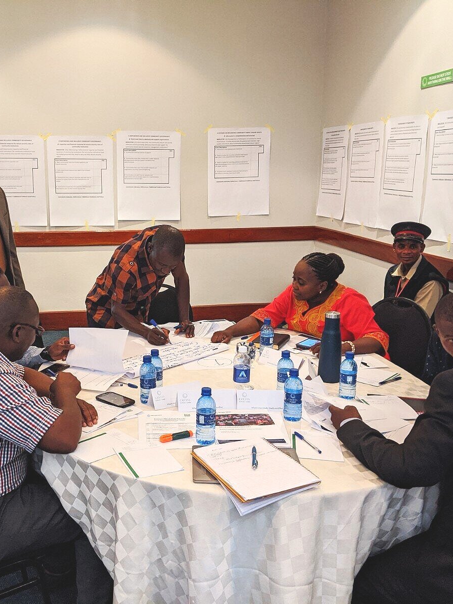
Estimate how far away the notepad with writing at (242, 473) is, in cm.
155.7
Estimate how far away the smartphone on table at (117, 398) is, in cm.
207.0
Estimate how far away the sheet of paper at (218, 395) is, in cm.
202.5
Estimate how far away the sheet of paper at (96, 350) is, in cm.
232.2
